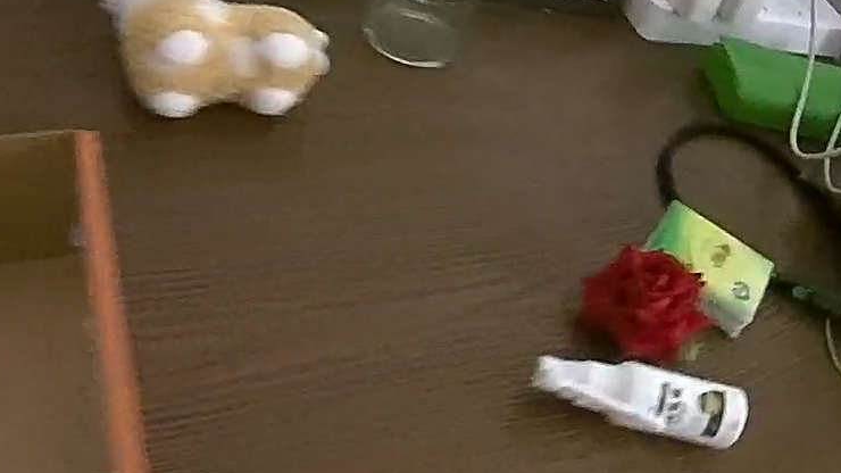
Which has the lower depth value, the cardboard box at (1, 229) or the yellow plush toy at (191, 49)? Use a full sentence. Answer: Between the cardboard box at (1, 229) and the yellow plush toy at (191, 49), the one that comes first in depth is the cardboard box.
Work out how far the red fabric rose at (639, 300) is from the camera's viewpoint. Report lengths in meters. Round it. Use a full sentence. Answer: The range from the camera to the red fabric rose at (639, 300) is 0.38 meters.
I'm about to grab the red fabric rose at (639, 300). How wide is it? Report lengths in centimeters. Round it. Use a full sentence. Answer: The estimated width of the red fabric rose at (639, 300) is 5 centimeters.
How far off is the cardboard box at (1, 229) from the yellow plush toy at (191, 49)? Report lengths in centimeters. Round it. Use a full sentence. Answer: The distance from the yellow plush toy at (191, 49) to the cardboard box at (1, 229) is 13 centimeters.
